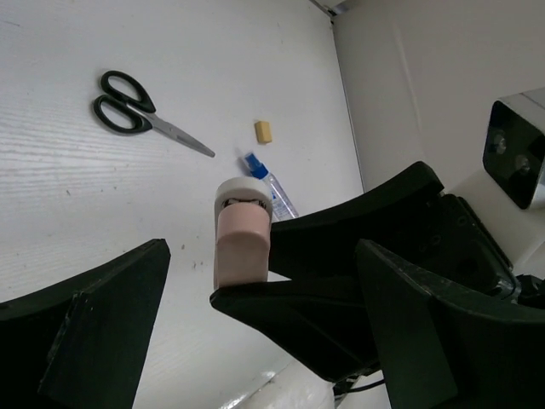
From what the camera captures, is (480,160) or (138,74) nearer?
(138,74)

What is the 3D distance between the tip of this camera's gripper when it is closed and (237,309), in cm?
3.2

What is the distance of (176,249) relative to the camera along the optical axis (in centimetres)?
37.3

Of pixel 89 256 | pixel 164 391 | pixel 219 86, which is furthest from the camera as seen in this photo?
pixel 219 86

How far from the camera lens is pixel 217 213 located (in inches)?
5.78

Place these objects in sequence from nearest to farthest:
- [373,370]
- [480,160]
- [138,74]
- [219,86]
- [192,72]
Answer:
[373,370]
[138,74]
[192,72]
[219,86]
[480,160]

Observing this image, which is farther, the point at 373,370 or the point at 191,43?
the point at 191,43

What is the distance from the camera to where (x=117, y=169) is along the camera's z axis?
33.2cm

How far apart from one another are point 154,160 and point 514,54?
2.507 feet

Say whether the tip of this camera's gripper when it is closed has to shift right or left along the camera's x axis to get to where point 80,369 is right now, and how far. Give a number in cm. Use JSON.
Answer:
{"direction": "left", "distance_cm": 4.3}

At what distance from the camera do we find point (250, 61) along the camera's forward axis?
539mm

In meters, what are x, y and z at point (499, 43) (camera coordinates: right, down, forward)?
(0.481, -0.356, 0.707)

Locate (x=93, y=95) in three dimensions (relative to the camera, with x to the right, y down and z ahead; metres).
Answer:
(-0.178, -0.112, 0.323)

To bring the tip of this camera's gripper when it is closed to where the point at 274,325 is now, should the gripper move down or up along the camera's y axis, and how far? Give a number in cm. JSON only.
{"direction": "down", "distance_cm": 4.0}

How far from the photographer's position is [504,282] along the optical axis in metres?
0.126

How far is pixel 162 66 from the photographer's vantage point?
0.395m

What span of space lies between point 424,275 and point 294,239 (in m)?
0.091

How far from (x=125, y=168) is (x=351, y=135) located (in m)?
0.615

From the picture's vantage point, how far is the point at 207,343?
0.386 meters

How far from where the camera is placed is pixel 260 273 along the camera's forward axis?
0.490 feet

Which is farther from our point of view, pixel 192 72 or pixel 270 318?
pixel 192 72

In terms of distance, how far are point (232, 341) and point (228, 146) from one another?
0.258m

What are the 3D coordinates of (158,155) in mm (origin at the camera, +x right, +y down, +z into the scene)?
(-130, -60, 373)

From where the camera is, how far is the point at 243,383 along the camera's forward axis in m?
0.421

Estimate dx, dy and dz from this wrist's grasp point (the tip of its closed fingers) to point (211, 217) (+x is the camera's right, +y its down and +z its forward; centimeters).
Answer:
(-7.4, -0.6, 27.3)

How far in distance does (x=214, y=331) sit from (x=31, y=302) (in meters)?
0.342

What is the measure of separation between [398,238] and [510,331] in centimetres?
13.4
